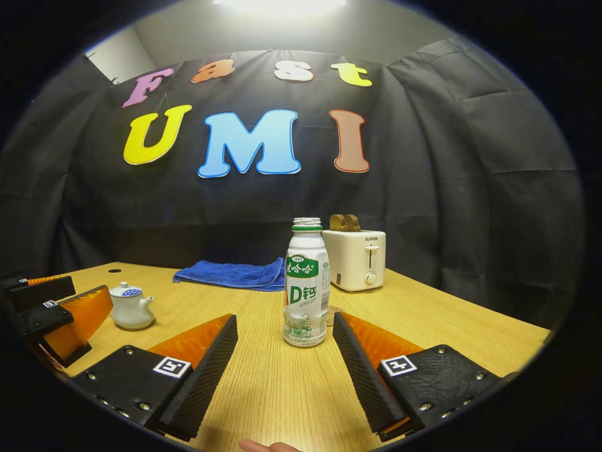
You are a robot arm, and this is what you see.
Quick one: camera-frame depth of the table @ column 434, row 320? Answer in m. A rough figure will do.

Roughly 0.25 m from the viewpoint.

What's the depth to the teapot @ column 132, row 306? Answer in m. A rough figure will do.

Around 0.18 m.

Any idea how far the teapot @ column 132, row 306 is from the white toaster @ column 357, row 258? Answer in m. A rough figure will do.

Best guess: 0.42 m.

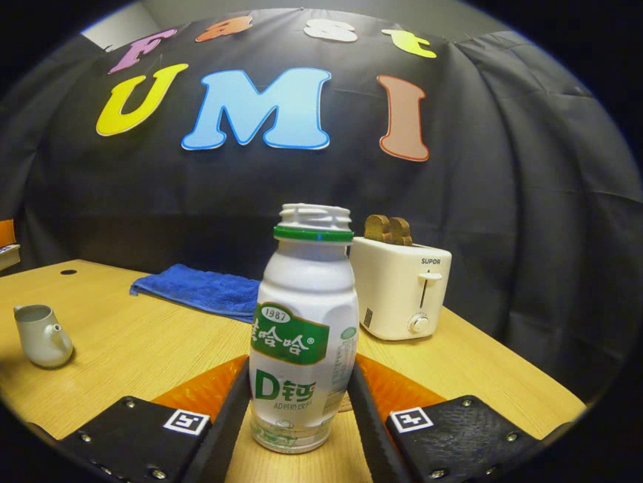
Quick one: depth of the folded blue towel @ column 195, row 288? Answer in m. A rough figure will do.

Roughly 0.35 m from the viewpoint.

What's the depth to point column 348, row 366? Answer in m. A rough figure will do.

Around 0.11 m.

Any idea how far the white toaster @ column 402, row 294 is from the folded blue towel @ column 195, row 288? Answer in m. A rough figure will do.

Best guess: 0.33 m.

